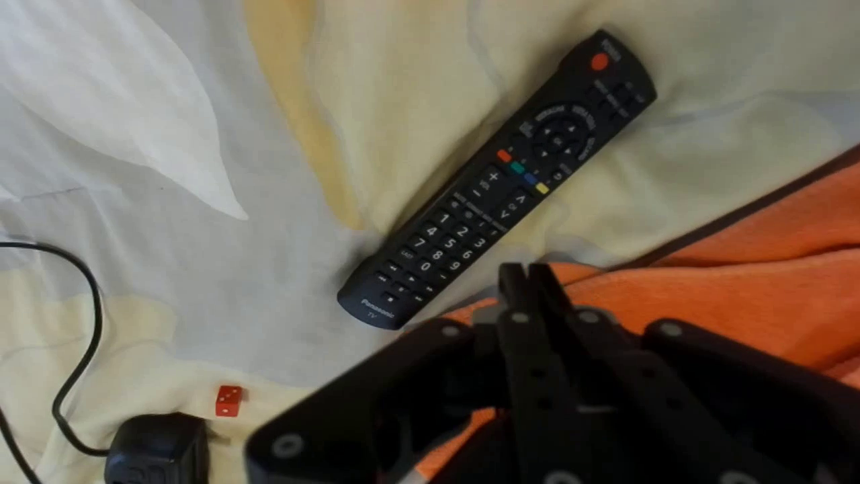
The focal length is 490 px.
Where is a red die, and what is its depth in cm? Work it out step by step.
Location: (228, 400)
Edge pixels: (225, 417), (232, 385)
Apparent size = sqrt((232 - 225)^2 + (417 - 385)^2) = 33 px
Physical size ≈ 2.2 cm
Distance = focal length * physical size / apparent size = 490 * 2.2 / 33 = 32.7 cm
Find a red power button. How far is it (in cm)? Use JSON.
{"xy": [599, 61], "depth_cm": 23.4}
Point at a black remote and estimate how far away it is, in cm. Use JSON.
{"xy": [464, 208], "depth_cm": 27.5}
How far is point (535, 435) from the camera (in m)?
0.078
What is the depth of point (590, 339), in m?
0.118
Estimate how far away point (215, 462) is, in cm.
40.6
